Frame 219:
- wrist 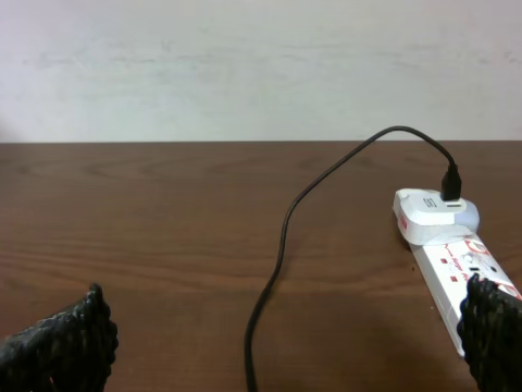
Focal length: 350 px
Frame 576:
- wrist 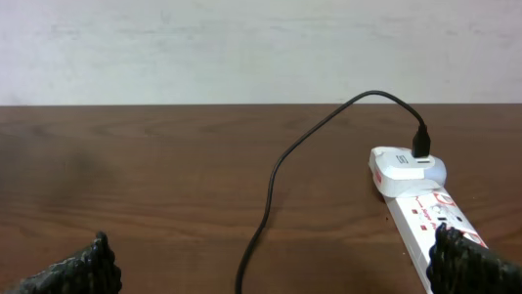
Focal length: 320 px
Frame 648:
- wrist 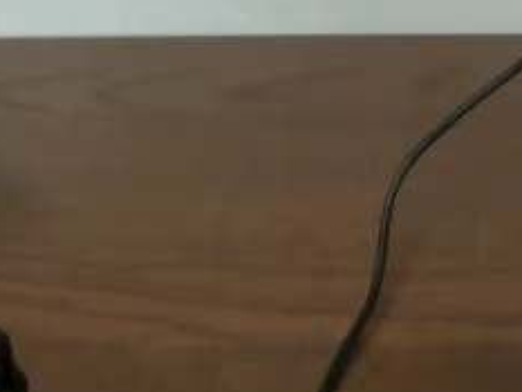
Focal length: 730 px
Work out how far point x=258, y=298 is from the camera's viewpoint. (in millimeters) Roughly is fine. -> 356
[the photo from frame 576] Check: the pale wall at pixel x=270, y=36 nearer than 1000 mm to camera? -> Yep
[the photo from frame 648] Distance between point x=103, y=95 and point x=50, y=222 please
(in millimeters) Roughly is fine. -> 153
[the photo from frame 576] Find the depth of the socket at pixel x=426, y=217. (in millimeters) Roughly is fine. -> 292
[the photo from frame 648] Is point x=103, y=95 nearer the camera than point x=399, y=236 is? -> Nope
